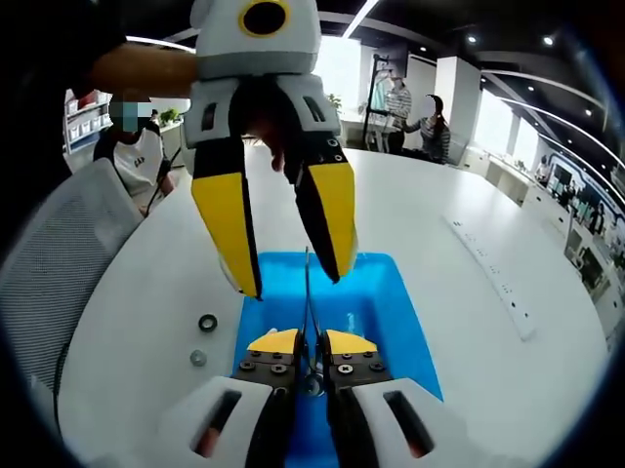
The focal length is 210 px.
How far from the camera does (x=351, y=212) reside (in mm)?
87

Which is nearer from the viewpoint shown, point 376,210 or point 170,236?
point 170,236

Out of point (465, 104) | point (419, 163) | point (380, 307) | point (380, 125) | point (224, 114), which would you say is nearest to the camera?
point (224, 114)

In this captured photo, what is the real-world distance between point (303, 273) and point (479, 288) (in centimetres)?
24.1

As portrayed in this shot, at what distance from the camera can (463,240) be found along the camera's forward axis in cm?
29.5

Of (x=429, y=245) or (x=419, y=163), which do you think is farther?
(x=419, y=163)

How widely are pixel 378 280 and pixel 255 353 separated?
13.5 cm

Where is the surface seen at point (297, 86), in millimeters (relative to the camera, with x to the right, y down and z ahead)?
(-10, -89, 97)

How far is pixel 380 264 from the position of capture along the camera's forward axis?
0.18 m

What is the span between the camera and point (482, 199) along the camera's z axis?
0.48 meters

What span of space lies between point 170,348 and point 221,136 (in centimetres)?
18.0

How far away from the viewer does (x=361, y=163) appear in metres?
0.57

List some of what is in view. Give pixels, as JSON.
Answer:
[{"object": "tweezers", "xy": [308, 293]}]

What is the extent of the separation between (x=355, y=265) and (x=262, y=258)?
0.267ft

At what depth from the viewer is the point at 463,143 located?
1.75m

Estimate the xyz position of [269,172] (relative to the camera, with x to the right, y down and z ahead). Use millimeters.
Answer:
(-106, -158, 464)

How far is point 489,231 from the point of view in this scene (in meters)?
0.33

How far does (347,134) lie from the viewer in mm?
2529
